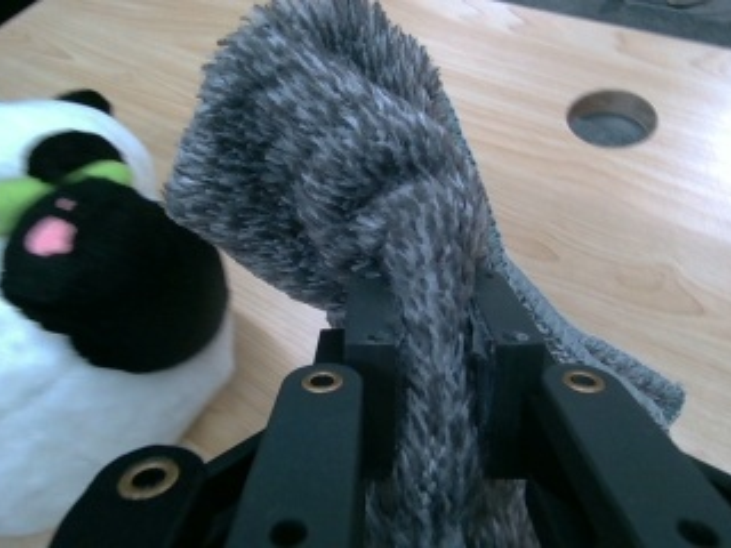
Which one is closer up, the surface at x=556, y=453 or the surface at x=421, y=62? The surface at x=556, y=453, it seems.
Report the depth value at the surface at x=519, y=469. The camera is 8.0 centimetres from the surface at x=519, y=469.
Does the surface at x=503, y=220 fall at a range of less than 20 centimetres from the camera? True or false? False.
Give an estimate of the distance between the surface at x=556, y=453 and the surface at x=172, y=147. About 34.3 centimetres apart.
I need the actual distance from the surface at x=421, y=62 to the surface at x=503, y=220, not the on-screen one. ~17.2 centimetres
